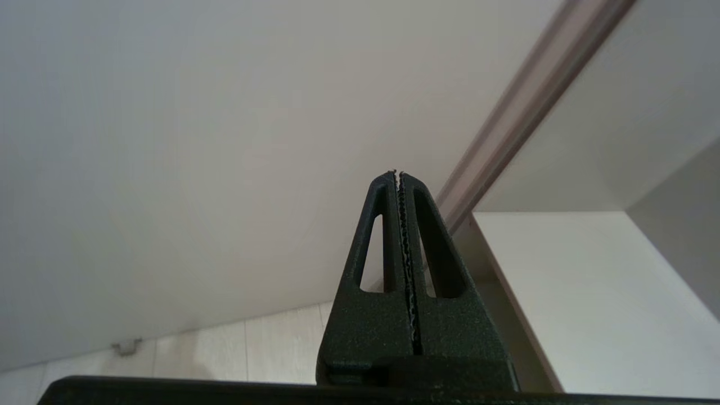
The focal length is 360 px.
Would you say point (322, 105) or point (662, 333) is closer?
point (322, 105)

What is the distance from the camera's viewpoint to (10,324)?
1.853 feet

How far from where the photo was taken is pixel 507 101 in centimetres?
52.6

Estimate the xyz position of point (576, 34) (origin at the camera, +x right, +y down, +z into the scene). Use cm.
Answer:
(27.1, -21.7, 44.6)

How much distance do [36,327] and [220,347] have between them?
34.0 centimetres

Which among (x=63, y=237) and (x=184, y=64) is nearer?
(x=184, y=64)

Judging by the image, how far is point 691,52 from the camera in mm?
484

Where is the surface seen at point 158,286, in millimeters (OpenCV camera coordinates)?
(-355, 140, 620)

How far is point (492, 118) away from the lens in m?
0.551

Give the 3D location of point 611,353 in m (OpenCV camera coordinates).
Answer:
(0.447, 0.264, 0.635)

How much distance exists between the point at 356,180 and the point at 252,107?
0.701 feet

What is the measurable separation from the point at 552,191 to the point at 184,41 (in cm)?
66.5

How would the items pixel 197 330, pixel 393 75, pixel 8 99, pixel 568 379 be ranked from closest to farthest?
pixel 8 99 → pixel 393 75 → pixel 568 379 → pixel 197 330

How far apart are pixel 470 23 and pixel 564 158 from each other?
1.104ft

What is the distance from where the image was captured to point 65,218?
0.436 meters

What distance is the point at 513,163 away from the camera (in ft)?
1.983

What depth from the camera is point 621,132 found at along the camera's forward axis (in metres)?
0.595

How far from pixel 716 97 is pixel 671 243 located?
34.3 cm

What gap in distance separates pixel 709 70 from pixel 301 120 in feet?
1.968

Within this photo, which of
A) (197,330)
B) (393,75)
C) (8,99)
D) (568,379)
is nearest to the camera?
(8,99)

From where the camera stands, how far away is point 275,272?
72.2 centimetres

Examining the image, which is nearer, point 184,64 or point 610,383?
point 184,64

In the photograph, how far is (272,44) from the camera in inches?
13.99
